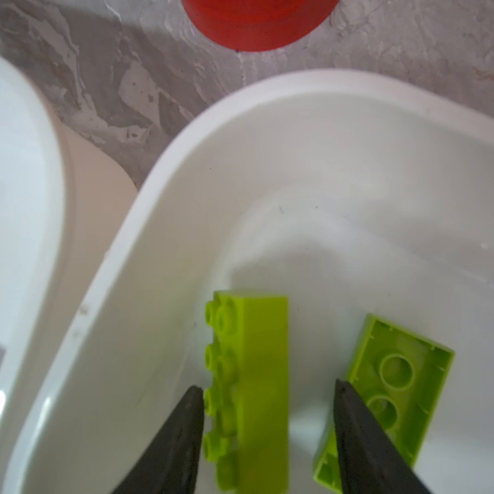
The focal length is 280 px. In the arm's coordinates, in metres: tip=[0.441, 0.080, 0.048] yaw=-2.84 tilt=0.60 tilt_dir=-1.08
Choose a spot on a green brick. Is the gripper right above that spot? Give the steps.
Green brick: at (260, 342)
Going straight down, the gripper lands at: (272, 397)
Gap right in the picture: about -0.004 m
Gap up in the picture: about 0.018 m
Picture right, in the arm's axes = (cos(yaw), sin(yaw)) = (cos(-2.84), sin(-2.84)) = (-0.955, -0.297)
Picture up, in the arm's axes = (-sin(yaw), cos(yaw)) = (0.297, -0.955)
Move = gap right * picture right + gap up * picture up = -0.004 * (-0.955, -0.297) + 0.018 * (0.297, -0.955) = (0.009, -0.016) m
Target = tip + move = (0.441, 0.080) + (0.009, -0.016) = (0.450, 0.064) m
Distance to move = sqrt(0.009^2 + (-0.016)^2) = 0.018 m
Lined up (within 0.02 m)? 0.018 < 0.02, so yes
